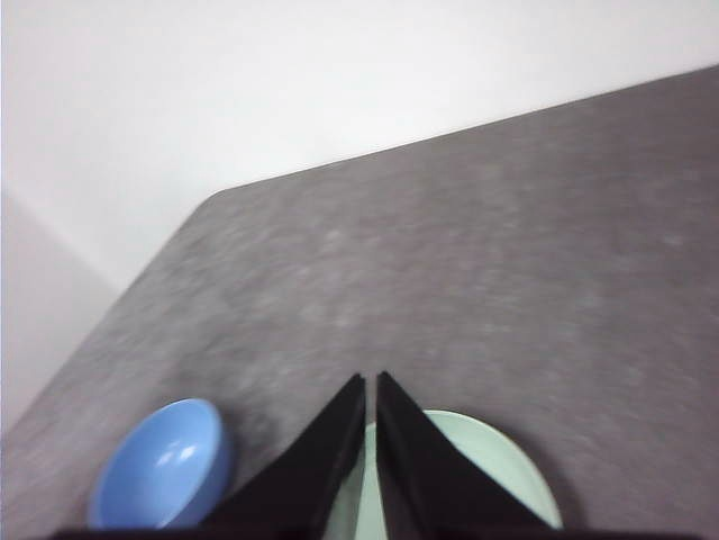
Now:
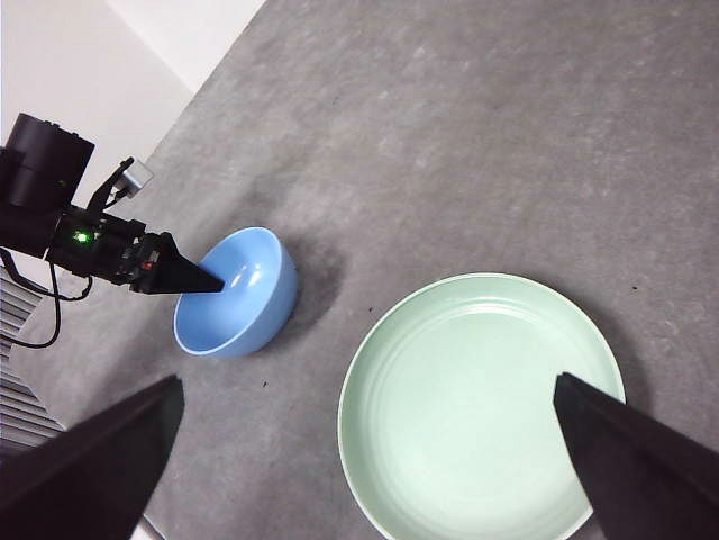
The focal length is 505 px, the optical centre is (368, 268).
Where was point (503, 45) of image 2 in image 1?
[402, 223]
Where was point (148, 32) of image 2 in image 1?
[80, 242]
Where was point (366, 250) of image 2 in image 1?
[296, 411]
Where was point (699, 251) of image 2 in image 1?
[590, 366]
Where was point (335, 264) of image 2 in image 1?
[265, 430]
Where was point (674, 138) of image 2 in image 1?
[549, 278]
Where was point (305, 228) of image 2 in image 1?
[233, 399]
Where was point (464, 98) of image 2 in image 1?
[374, 266]
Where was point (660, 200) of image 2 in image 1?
[548, 329]
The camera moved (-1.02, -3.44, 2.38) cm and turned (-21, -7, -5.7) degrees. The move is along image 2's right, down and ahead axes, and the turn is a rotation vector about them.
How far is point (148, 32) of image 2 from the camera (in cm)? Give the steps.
Same point in image 1: (80, 242)
Lens distortion: small
With the camera's turn undone = (80, 242) rotated by (21, 7, 5.7) degrees = (147, 24)
Shift in y = 24 − 32 = -8 px, too small to triangulate
Depth ≈ 135.8 cm
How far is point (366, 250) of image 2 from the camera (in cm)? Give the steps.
Same point in image 1: (296, 411)
Lens distortion: small
With the camera's turn undone = (296, 411) rotated by (21, 7, 5.7) degrees = (356, 217)
Shift in y = 217 − 250 = -33 px
Pixels from centre = 217 − 268 = -51 px
Depth = (focal length × move down − pixels from centre × move ahead) ÷ shift = (505 × (-3.44) − (-51) × 2.38) ÷ (-33) = (-1737.2 − (-121.38)) ÷ (-33) = -1615.82 ÷ (-33) = 49.0 cm
